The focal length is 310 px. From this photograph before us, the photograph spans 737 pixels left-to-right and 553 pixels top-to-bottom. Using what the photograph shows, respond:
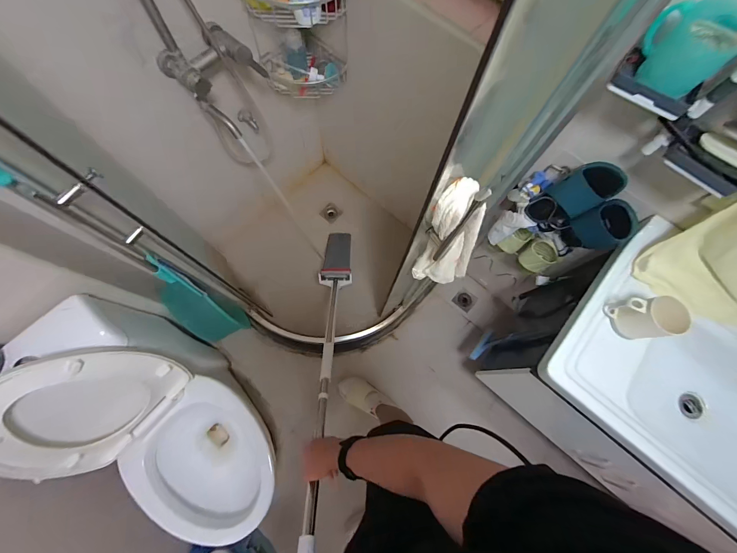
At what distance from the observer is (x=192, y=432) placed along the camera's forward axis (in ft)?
3.687

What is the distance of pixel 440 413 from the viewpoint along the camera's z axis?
4.369 feet

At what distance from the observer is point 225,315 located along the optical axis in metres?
1.172

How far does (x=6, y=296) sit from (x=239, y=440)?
838 mm

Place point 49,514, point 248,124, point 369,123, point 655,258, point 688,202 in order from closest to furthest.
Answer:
point 688,202 → point 655,258 → point 49,514 → point 248,124 → point 369,123

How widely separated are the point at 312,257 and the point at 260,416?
0.735 meters

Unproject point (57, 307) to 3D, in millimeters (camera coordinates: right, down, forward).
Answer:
(-777, 77, 781)

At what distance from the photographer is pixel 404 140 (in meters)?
1.223

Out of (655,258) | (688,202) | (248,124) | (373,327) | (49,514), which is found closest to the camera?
(688,202)

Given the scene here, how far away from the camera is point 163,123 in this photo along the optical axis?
1.058 meters

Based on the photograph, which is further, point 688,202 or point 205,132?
point 205,132

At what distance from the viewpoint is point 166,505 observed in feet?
3.194

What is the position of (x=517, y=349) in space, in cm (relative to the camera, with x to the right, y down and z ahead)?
(55.6, 27.2, 116.5)

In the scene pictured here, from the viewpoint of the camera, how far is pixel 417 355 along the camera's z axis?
1406mm

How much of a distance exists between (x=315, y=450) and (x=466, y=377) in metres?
0.881

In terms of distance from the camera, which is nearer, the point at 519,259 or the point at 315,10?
the point at 315,10

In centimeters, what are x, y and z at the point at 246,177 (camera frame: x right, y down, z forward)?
(-48.9, -39.7, 125.2)

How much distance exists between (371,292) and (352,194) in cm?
48.6

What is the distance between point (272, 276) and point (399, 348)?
26.18 inches

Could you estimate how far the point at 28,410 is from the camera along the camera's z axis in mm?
687

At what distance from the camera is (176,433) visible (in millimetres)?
1085

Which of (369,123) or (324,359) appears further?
(369,123)

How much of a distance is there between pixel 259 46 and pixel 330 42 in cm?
23.5
